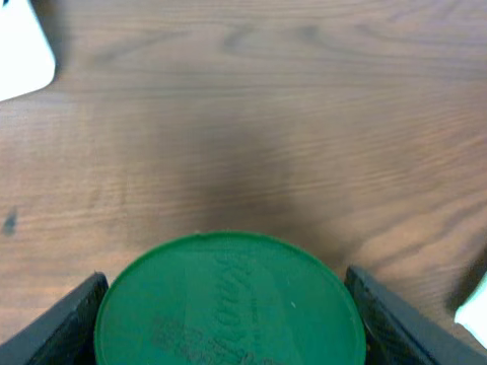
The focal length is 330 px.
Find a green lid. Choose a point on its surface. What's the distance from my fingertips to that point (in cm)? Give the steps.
Where the fingertips would meet: pixel (220, 301), depth ≈ 9.5 cm
Green lid: pixel (227, 298), depth ≈ 7.4 cm
Ahead = object depth - fingertip depth = 7.4 - 9.5 = -2.1 cm
Right of the fingertips ≈ 0.2 cm
Down from the fingertips ≈ -0.8 cm
Total distance = √(ahead² + right² + down²) = √((-2.1)² + 0.2² + (-0.8)²) = 2.3 cm
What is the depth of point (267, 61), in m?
0.35
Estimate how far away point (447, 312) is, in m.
0.25
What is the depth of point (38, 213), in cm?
25.7
